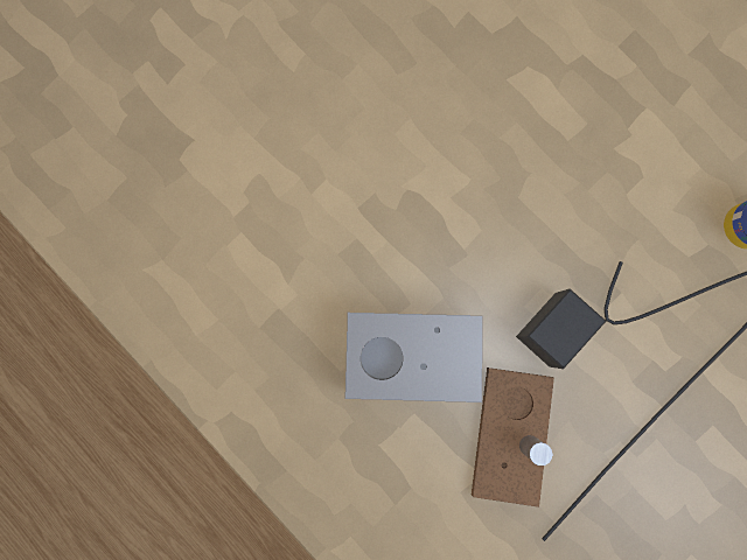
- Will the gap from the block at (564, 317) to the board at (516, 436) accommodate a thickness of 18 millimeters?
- No
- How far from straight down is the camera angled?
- About 6 deg
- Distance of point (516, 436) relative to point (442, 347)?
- About 115 millimeters
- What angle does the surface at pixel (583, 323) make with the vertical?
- About 90 deg
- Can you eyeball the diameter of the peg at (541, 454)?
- About 18 millimeters
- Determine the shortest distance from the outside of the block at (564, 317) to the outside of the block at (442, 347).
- About 38 millimeters
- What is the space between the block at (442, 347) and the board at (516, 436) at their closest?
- About 10 millimeters
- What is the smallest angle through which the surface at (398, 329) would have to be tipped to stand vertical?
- About 90 deg
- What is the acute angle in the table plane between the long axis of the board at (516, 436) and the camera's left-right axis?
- About 82 deg
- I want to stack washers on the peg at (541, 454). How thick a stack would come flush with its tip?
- About 43 millimeters
